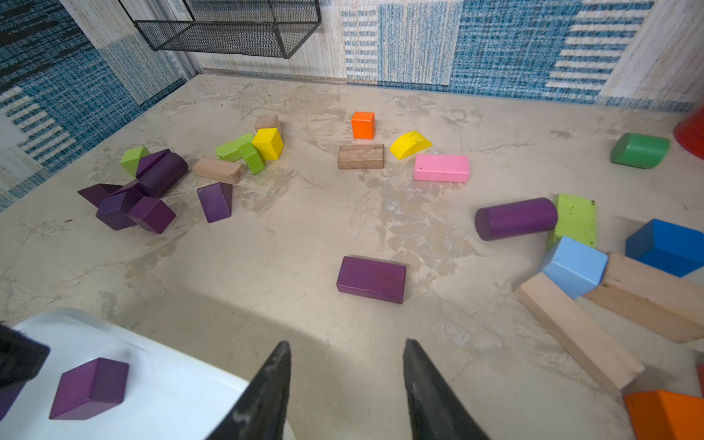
Prompt: ok so the tabletop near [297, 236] and the oblong purple brick, which one is further away from the camera in this shot
Answer in a sentence.
Response: I think the tabletop.

Prompt: Length of the oblong purple brick? Tell me briefly.
Response: About 59 millimeters.

Prompt: Tell me how far it is between the purple cylinder near [516, 218] and the tabletop. Answer in a sentence.
Response: My estimate is 217 millimeters.

